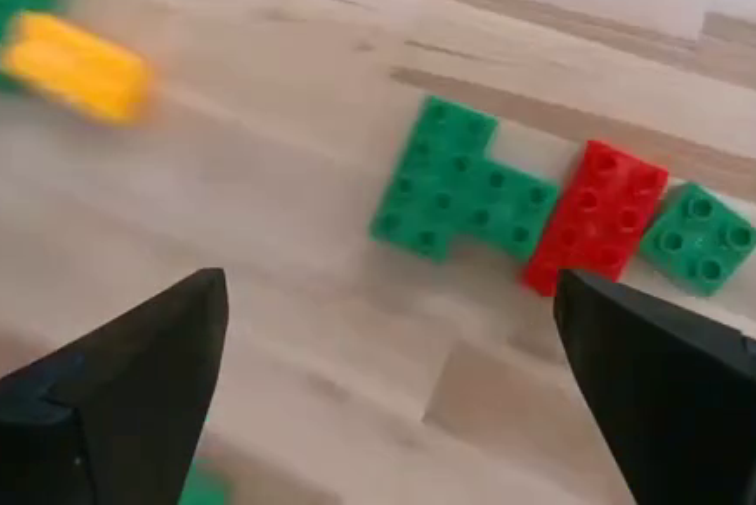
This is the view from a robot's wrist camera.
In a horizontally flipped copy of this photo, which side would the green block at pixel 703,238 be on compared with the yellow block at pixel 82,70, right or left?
left
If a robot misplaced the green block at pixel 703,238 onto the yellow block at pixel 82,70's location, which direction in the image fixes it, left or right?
right
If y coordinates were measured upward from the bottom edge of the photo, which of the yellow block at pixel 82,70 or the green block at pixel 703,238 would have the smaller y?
the green block
